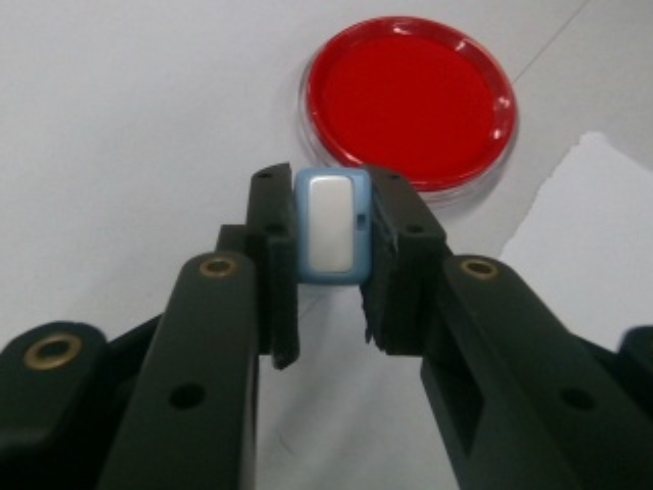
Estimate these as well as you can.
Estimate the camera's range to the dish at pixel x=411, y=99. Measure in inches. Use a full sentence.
In camera coordinates, the dish at pixel x=411, y=99 has a depth of 6.4 inches.
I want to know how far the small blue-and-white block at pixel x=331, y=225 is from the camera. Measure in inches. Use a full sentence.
The camera sees the small blue-and-white block at pixel x=331, y=225 at a depth of 4.1 inches.
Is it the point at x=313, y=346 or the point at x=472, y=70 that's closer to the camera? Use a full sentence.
Between the point at x=313, y=346 and the point at x=472, y=70, the one that comes first in depth is the point at x=313, y=346.
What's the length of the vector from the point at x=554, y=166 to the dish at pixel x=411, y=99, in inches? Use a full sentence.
The segment joining the point at x=554, y=166 and the dish at pixel x=411, y=99 has a length of 2.4 inches.
